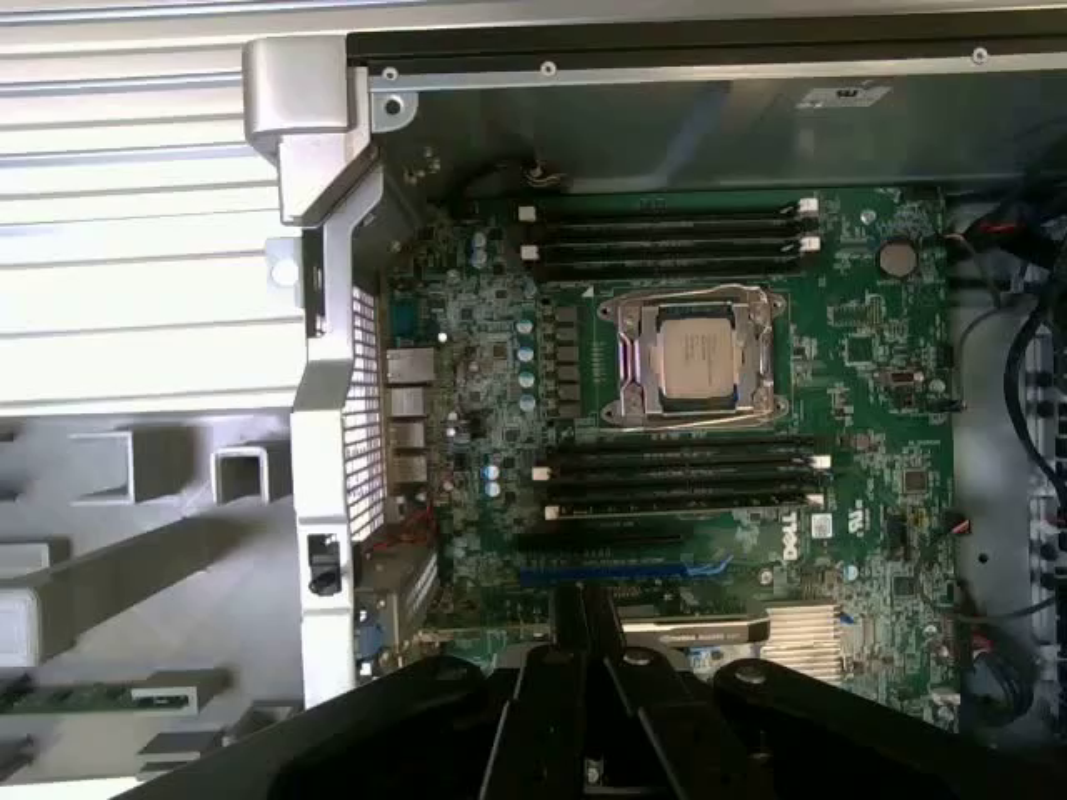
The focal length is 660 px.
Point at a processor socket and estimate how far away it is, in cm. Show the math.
Location: (694, 349)
Opposite edges: (619, 360), (772, 355)
Apparent size = √((772 - 619)² + (360 - 355)²) = 153 px
Real size ≈ 8.2 cm
Distance from the camera = focal length · real size / apparent size = 660 · 8.2 / 153 = 35.4 cm
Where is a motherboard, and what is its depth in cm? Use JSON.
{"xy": [679, 400], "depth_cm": 35.2}
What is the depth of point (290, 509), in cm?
37.6
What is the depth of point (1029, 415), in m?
0.351
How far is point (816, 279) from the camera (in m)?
0.355
